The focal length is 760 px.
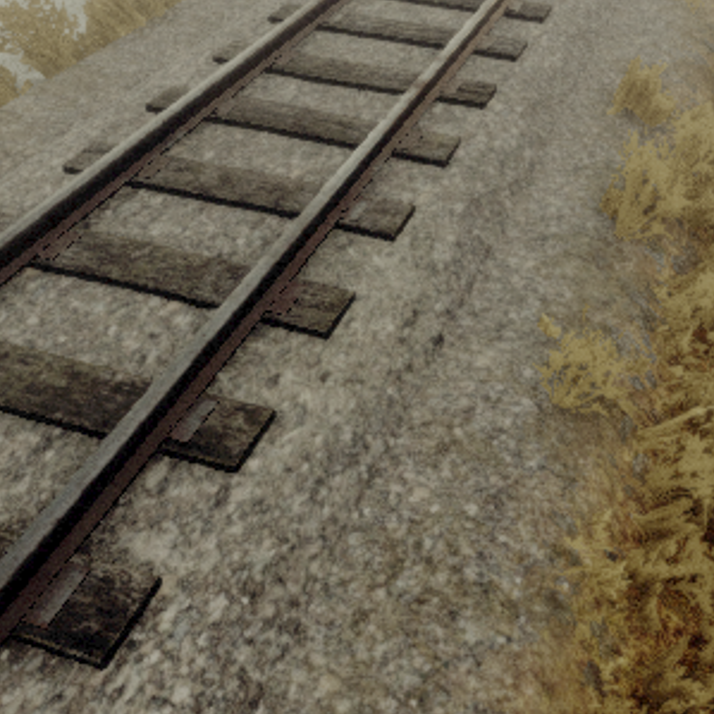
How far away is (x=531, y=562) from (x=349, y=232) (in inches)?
102

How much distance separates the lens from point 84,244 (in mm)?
5127

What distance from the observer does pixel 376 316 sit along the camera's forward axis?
4509mm

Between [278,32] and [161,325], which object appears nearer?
[161,325]

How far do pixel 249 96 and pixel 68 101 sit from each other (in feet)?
5.22

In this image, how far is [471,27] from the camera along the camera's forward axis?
694 cm

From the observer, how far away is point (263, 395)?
4119 millimetres

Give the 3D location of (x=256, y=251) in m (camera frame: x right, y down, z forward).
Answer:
(-0.59, -0.66, 5.04)

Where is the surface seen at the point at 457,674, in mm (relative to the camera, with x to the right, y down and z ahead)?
(423, 1308, 3076)

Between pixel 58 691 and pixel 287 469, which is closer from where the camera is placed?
pixel 58 691

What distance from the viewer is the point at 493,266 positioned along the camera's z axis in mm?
5006

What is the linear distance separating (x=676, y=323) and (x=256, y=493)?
2937 millimetres

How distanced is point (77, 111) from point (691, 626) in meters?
6.18

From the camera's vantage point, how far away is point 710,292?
467cm

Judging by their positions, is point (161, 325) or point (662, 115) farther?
point (662, 115)

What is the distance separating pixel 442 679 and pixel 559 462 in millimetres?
1295

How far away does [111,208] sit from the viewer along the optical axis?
5522 mm

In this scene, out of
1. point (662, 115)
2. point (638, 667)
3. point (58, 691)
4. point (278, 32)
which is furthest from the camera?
point (278, 32)

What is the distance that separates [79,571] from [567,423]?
2.40 m

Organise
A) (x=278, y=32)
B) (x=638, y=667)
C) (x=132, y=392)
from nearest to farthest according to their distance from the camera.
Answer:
(x=638, y=667) < (x=132, y=392) < (x=278, y=32)

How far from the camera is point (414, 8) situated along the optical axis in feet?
26.1

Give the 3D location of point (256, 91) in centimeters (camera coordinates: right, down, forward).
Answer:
(-78, -220, 670)

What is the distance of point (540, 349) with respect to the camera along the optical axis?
173 inches
